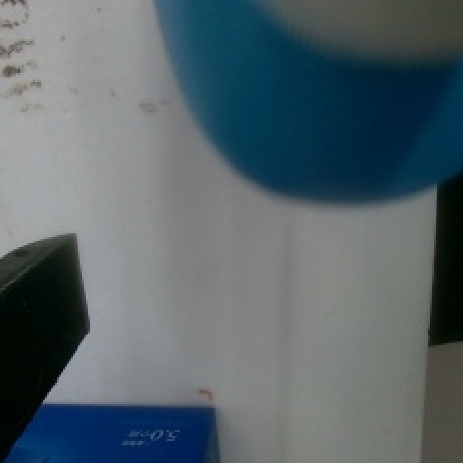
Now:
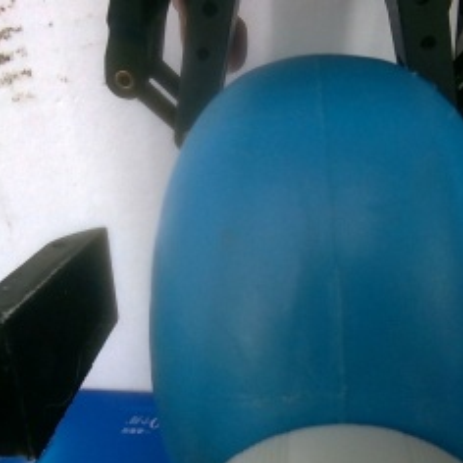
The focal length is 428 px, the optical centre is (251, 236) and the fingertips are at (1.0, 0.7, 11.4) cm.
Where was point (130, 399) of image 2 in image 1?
[128, 413]
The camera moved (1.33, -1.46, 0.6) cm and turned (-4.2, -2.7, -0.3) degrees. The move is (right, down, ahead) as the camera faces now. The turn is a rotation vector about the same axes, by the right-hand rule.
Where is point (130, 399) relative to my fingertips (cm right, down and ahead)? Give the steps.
In image 1: (128, 413)
Lens distortion: small
With the camera's turn undone = (128, 413) rotated by (4.2, 2.7, 0.3) degrees = (152, 375)
Parallax in y = 375 - 399 = -24 px
Pixels from centre = 375 - 236 = 139 px
Depth = (focal length * move down - pixels from centre * move ahead) / parallax = (428 * (-1.46) - 139 * 0.6) / (-24) = (-624.88 - 83.4) / (-24) = -708.28 / (-24) = 29.5 cm
Right of the camera = (x - centre x) * depth / focal length = (130 - 251) * 29.5 / 428 = -8.3 cm
Down from the camera = (y - centre y) * depth / focal length = (399 - 236) * 29.5 / 428 = 11.2 cm
From the fingertips = (right, down, depth) - fingertips = (-8.3, 11.2, 29.5) - (1.0, 0.7, 11.4) = (-9.3, 10.5, 18.1) cm
Between the fingers? no
